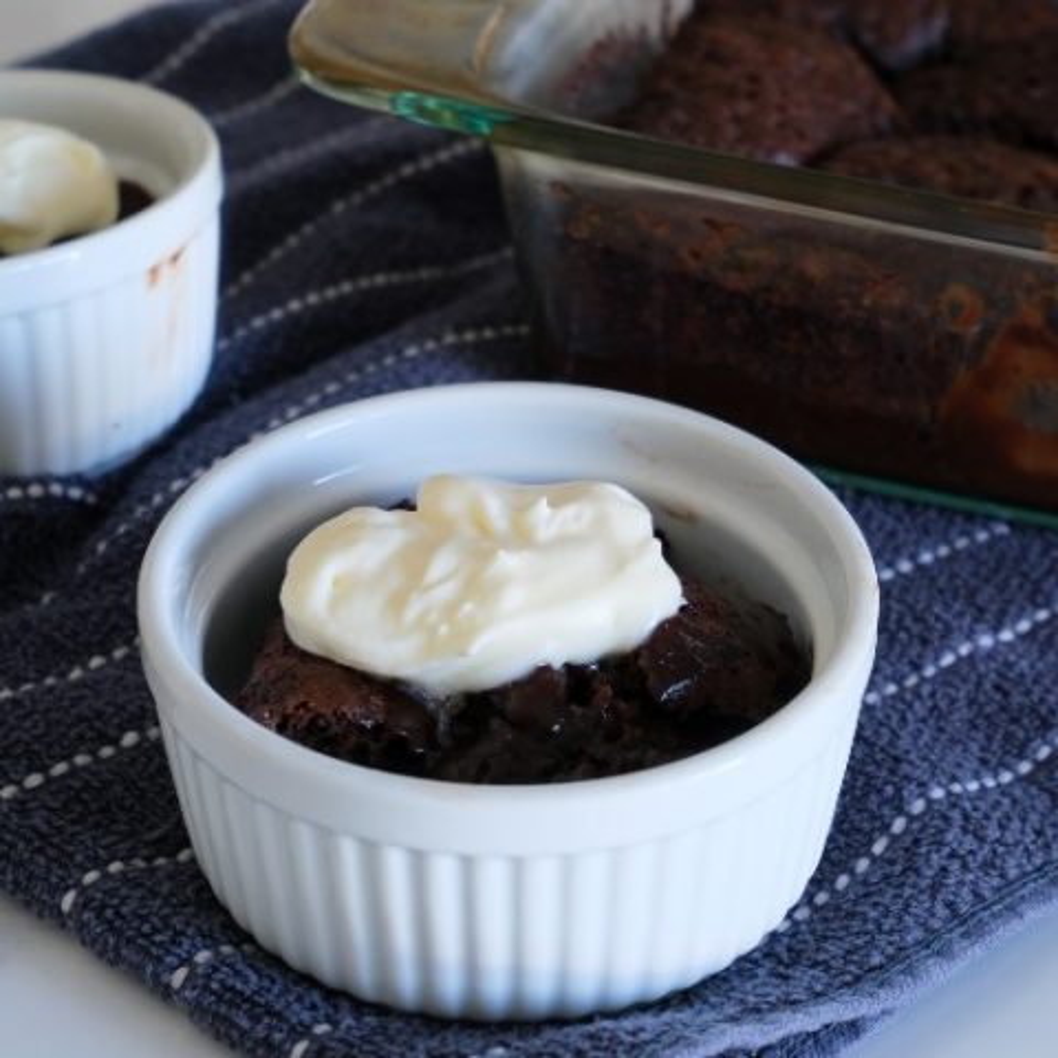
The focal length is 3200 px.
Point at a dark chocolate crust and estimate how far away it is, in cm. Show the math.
Pixel: (545, 704)
Edge pixels: (241, 708), (805, 677)
Span in the image = √((805 - 241)² + (708 - 677)²) = 565 px
Physical span ≈ 7.0 cm
Depth = focal length × physical span / span in the image = 3200 × 7.0 / 565 = 39.6 cm
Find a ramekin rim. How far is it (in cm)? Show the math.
Pixel: (541, 792)
Edge pixels: (137, 613), (878, 607)
Span in the image = √((878 - 137)² + (613 - 607)²) = 741 px
Physical span ≈ 9.1 cm
Depth = focal length × physical span / span in the image = 3200 × 9.1 / 741 = 39.3 cm
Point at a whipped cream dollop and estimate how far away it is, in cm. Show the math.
Pixel: (479, 583)
Edge pixels: (281, 600), (668, 569)
Span in the image = √((668 - 281)² + (600 - 569)²) = 388 px
Physical span ≈ 4.9 cm
Depth = focal length × physical span / span in the image = 3200 × 4.9 / 388 = 40.4 cm
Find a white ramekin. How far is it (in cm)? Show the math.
Pixel: (503, 847)
Edge pixels: (166, 721), (854, 721)
Span in the image = 854 - 166 = 688 px
Physical span ≈ 8.4 cm
Depth = focal length × physical span / span in the image = 3200 × 8.4 / 688 = 39.1 cm
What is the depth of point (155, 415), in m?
0.52
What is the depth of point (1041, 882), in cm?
42.0
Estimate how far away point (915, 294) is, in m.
0.49
